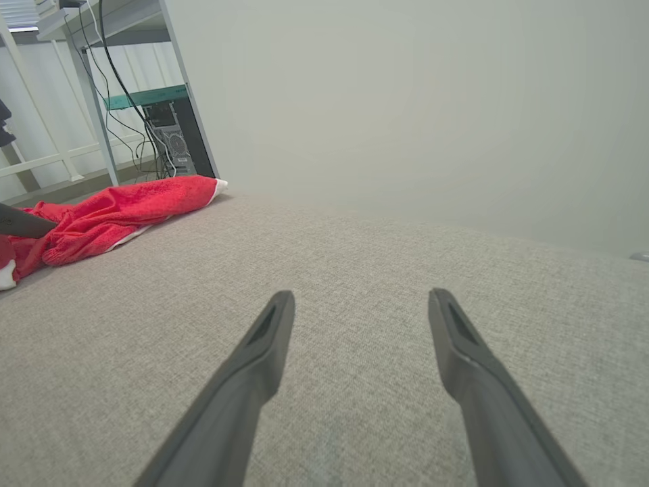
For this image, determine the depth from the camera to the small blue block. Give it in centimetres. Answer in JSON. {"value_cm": null}
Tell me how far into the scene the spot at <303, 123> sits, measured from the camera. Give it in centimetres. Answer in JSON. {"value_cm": 70.6}
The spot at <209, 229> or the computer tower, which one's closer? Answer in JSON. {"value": "spot at <209, 229>"}
